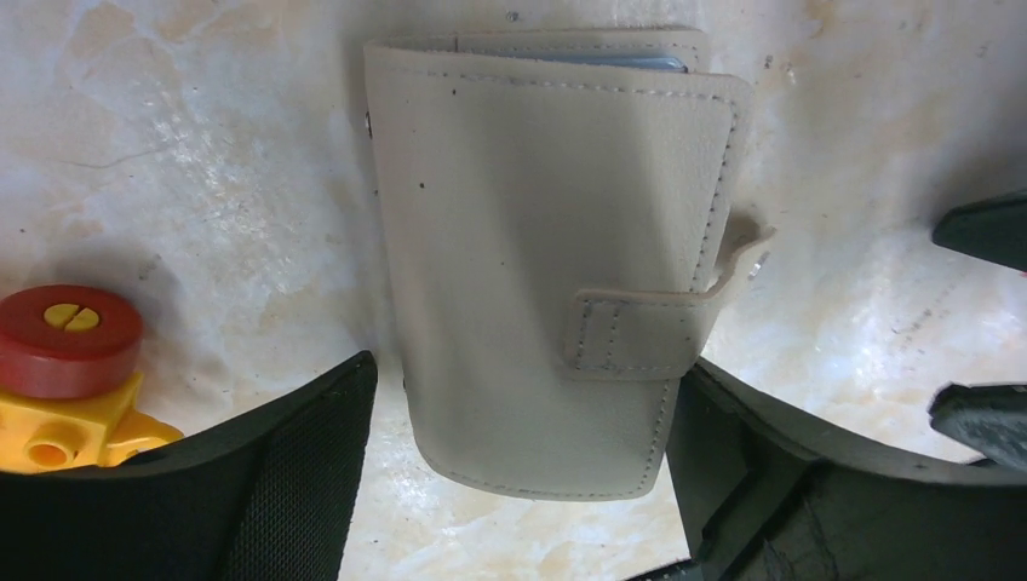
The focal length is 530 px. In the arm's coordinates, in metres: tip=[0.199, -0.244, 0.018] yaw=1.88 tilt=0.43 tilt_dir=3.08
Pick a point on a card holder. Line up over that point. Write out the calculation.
Card holder: at (557, 164)
Where the gripper would land: (522, 358)
Gap right in the image ≈ 0.000 m
Gap up in the image ≈ 0.063 m
Image right, in the arm's axes = (cos(yaw), sin(yaw)) = (cos(1.88), sin(1.88)) = (-0.304, 0.953)
Image up, in the arm's axes = (-sin(yaw), cos(yaw)) = (-0.953, -0.304)
Move = gap right × image right + gap up × image up = 0.000 × (-0.304, 0.953) + 0.063 × (-0.953, -0.304) = (-0.060, -0.019) m
Target = tip + move = (0.199, -0.244) + (-0.060, -0.019) = (0.139, -0.263) m
Distance to move = √((-0.060)² + (-0.019)²) = 0.063 m
Lined up already (within 0.02 m)? 0.063 ≥ 0.02, so no
